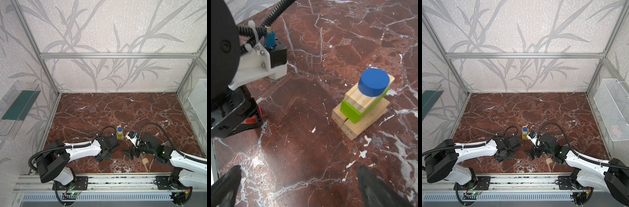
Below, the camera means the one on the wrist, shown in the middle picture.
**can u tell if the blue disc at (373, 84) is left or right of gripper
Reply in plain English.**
My answer: right.

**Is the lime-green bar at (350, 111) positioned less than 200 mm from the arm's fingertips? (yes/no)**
Yes.

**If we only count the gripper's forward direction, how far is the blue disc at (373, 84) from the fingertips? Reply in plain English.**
66 mm in the pointing direction.

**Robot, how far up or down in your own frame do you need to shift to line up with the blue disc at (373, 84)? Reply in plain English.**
Go 47 mm up.

